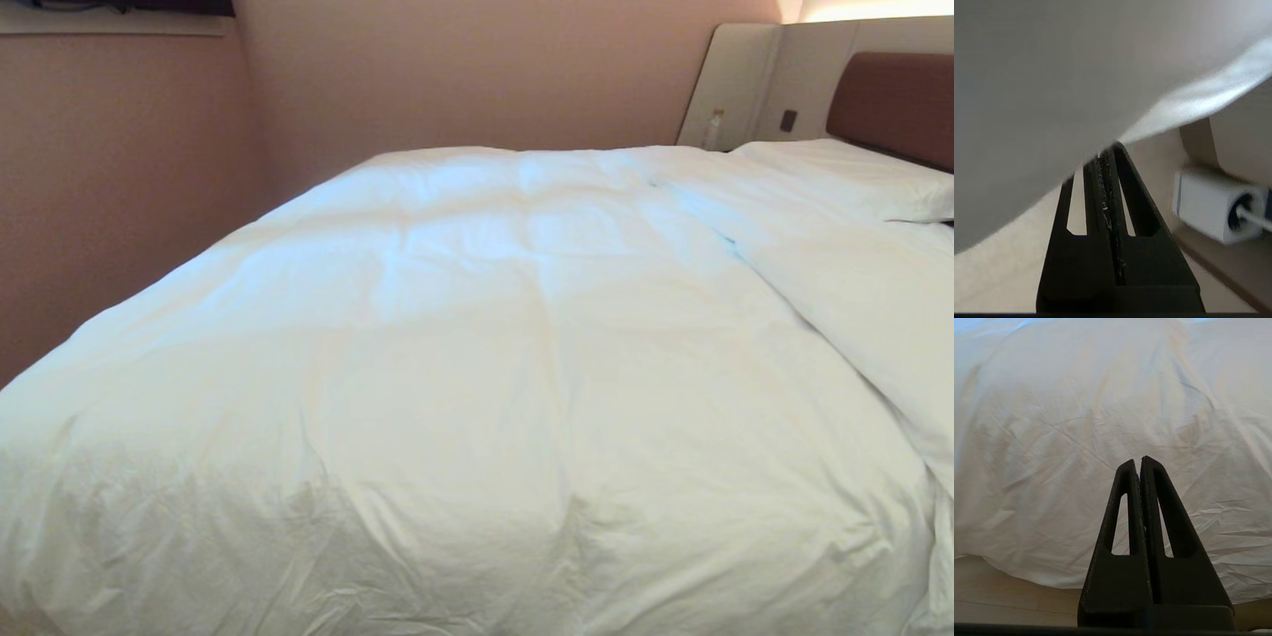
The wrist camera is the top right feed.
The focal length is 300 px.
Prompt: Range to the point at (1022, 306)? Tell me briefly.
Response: About 581 millimeters from the camera.

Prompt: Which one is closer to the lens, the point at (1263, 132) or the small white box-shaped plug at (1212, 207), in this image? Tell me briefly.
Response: The point at (1263, 132) is the nearer one.

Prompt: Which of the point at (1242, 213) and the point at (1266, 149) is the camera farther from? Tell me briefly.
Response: the point at (1242, 213)

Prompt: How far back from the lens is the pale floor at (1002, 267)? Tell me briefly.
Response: It's about 541 millimeters away.

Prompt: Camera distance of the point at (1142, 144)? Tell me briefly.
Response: 608 millimeters from the camera.

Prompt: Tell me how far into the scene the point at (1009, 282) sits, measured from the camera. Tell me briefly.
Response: I'd estimate 555 millimeters.

